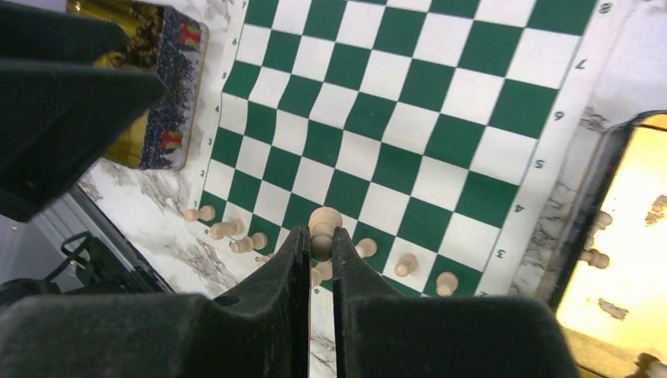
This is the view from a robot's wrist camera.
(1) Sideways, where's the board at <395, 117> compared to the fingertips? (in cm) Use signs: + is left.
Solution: -5.6
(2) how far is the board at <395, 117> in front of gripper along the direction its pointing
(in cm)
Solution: 15.1
